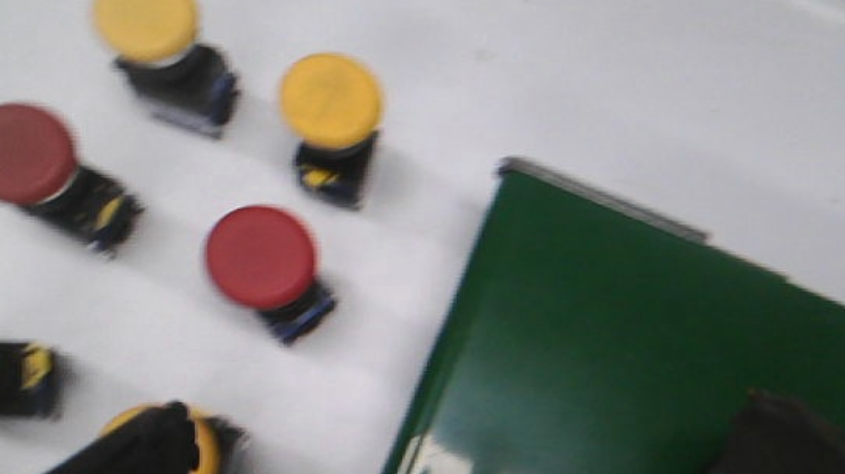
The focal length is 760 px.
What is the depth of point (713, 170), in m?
0.366
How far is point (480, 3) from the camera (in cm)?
37.8
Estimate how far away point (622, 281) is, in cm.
27.7
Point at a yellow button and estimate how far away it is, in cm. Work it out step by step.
Position in the image: (331, 94)
Edges: (281, 101), (381, 101)
Size in the image = 381 − 281 = 100 px
Actual size ≈ 3.6 cm
Depth = focal length × actual size ÷ size in the image = 760 × 3.6 ÷ 100 = 27.4 cm
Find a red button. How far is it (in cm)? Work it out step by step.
Position in the image: (19, 156)
Edges: (19, 103), (19, 203)
Size in the image = 203 − 103 = 100 px
Actual size ≈ 3.5 cm
Depth = focal length × actual size ÷ size in the image = 760 × 3.5 ÷ 100 = 26.6 cm
